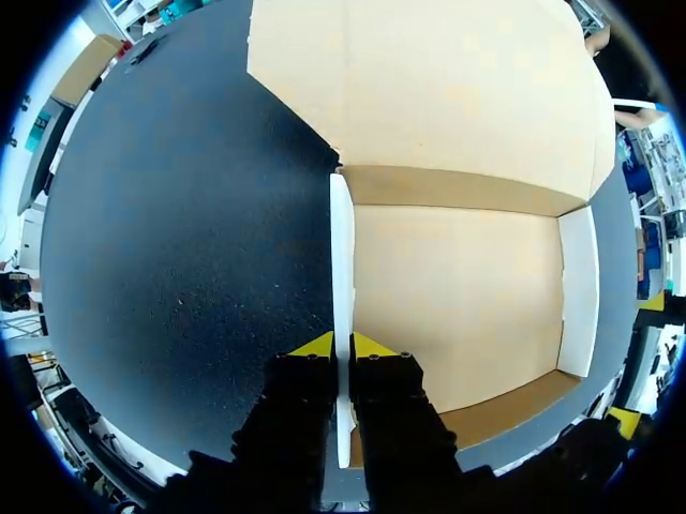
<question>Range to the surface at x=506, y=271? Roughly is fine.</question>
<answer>0.12 meters</answer>
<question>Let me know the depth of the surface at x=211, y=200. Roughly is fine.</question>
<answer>0.12 meters</answer>
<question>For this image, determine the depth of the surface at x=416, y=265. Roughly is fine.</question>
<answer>0.12 meters</answer>
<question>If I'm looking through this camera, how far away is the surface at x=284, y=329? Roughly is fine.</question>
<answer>0.11 meters</answer>
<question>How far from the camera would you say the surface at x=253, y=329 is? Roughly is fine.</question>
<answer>0.11 meters</answer>
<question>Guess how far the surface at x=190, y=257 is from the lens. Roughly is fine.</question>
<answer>0.12 meters</answer>
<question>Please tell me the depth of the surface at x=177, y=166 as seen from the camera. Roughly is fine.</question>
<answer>0.12 meters</answer>
